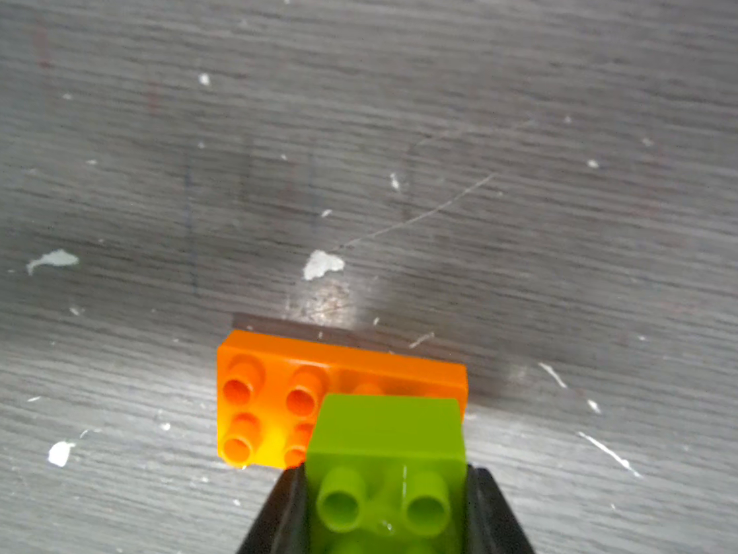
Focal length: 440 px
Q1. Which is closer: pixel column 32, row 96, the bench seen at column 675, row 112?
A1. bench seen at column 675, row 112

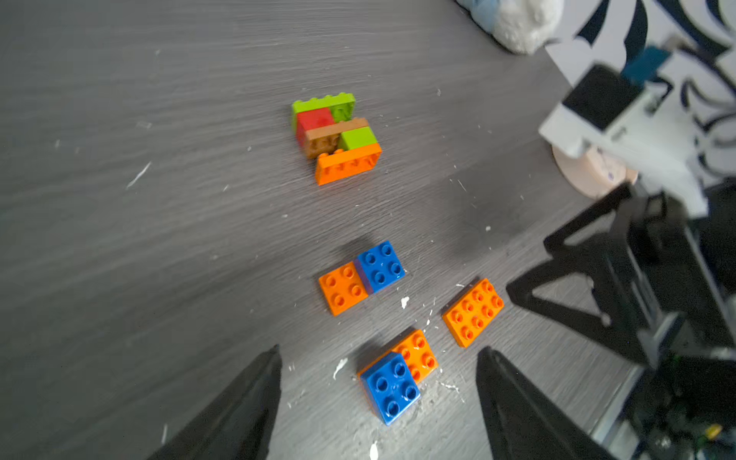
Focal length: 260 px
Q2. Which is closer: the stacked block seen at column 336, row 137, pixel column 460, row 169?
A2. stacked block seen at column 336, row 137

